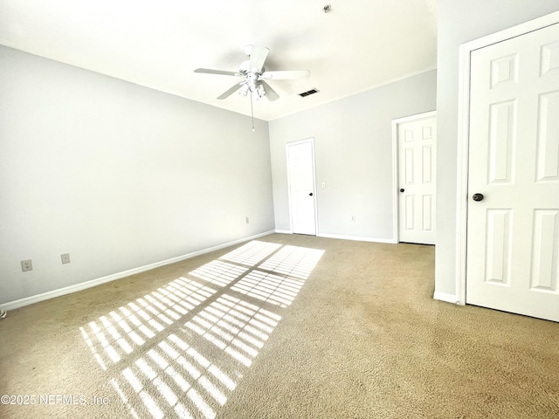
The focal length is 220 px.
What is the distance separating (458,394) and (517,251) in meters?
1.21

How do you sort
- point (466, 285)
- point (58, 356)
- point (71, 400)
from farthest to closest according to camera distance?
point (466, 285) → point (58, 356) → point (71, 400)

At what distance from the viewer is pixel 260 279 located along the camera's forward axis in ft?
8.86

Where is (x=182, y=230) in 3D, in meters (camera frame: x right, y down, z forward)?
(-1.62, 0.35, 3.69)

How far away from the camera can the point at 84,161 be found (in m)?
2.71

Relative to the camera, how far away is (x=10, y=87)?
2266mm

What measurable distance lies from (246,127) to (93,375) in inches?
174

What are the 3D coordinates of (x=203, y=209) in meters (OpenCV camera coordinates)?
(-1.38, -0.01, 3.97)

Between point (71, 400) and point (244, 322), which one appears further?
point (244, 322)

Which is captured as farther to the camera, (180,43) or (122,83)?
(122,83)

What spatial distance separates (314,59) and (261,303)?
2994 mm

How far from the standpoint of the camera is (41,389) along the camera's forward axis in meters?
1.28

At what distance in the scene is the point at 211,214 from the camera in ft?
13.5

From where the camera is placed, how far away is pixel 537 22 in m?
1.48

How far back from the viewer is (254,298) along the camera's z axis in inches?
88.6

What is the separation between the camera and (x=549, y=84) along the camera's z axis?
4.84 ft

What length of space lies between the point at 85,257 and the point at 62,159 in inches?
47.1

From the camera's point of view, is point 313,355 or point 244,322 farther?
point 244,322

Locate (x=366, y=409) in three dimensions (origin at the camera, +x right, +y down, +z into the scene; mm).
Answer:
(417, 963, 1053)

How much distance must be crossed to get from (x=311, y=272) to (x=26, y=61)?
13.0ft

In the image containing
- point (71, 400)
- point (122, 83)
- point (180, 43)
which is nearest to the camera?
point (71, 400)

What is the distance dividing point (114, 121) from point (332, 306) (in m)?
3.53

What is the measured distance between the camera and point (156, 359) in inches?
57.9
